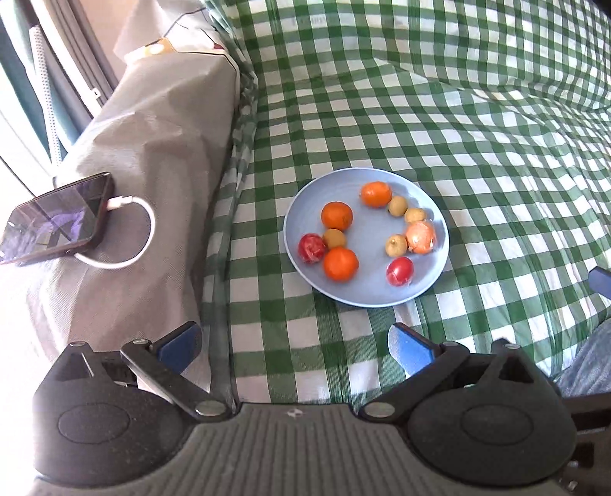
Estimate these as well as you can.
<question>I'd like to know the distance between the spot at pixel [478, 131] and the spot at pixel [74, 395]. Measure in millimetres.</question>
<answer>617 millimetres</answer>
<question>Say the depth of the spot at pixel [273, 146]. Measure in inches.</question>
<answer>17.9 inches</answer>
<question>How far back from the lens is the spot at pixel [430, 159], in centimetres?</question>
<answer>42.2 centimetres</answer>
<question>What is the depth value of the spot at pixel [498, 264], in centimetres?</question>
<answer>31.3 centimetres</answer>
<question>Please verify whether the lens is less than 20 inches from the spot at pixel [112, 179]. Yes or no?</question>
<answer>yes</answer>
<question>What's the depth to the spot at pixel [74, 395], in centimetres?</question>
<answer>4.7 centimetres</answer>
